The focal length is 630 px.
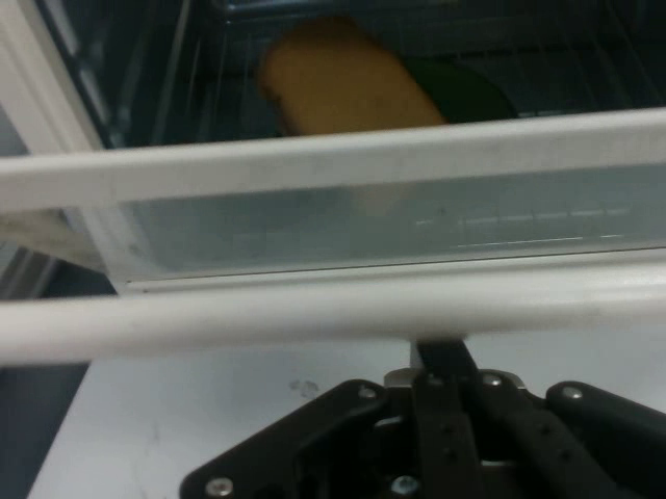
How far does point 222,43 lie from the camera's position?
2.023 ft

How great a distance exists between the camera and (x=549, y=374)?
1.352 feet

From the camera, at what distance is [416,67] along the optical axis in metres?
0.455

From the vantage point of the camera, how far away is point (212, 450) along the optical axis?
0.403 m

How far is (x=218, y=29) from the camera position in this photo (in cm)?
62.5
